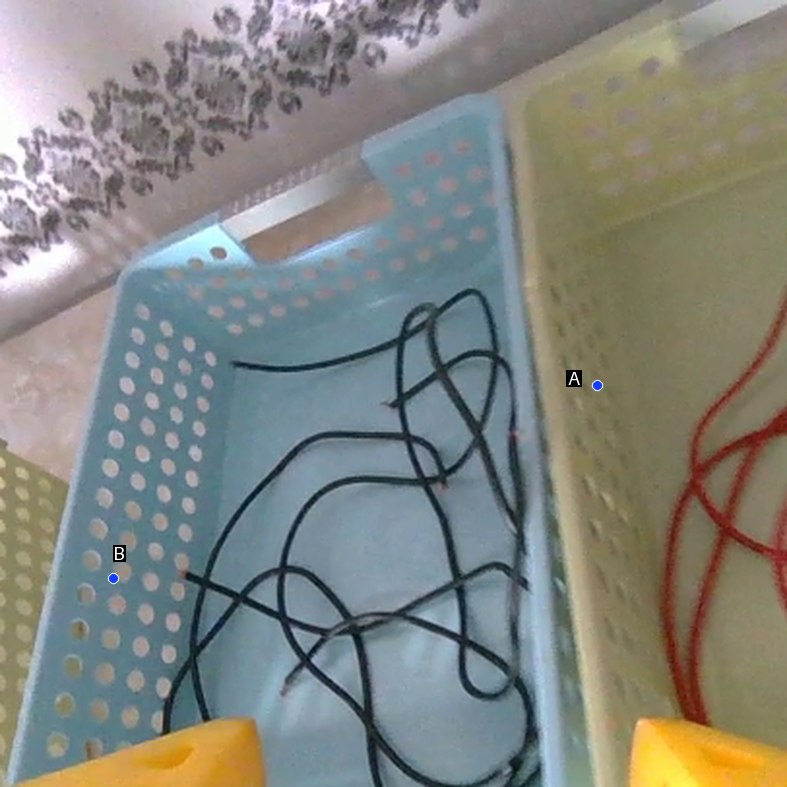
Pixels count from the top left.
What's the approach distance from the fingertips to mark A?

19.7 centimeters

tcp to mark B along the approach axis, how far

20.7 centimeters

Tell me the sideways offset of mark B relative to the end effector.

Left: 14.2 centimeters

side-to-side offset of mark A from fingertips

Right: 5.7 centimeters

